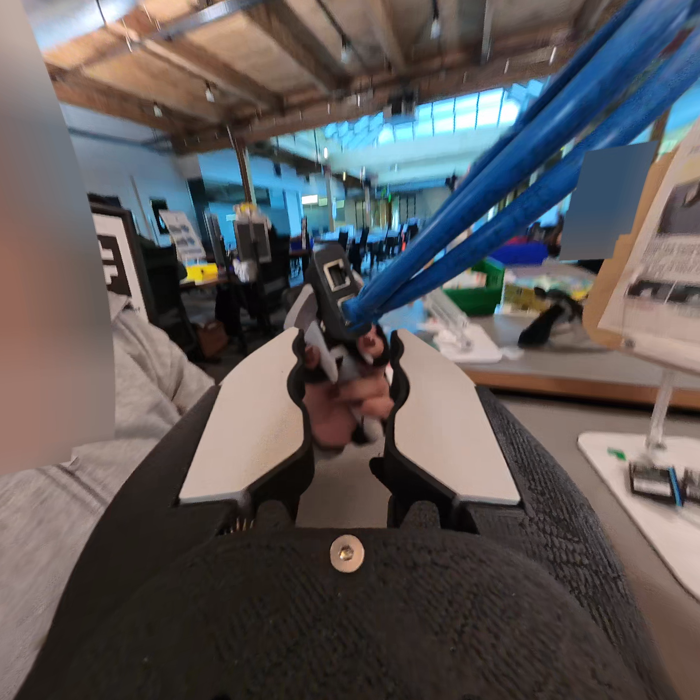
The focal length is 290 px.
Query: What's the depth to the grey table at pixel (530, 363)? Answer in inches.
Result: 21.9
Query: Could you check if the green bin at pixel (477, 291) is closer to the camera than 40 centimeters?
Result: no
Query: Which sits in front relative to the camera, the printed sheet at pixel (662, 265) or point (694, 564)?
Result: point (694, 564)
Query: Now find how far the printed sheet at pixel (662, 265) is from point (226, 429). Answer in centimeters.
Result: 46.7
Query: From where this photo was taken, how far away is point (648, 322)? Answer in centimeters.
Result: 33.2
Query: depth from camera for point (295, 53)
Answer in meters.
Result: 3.937
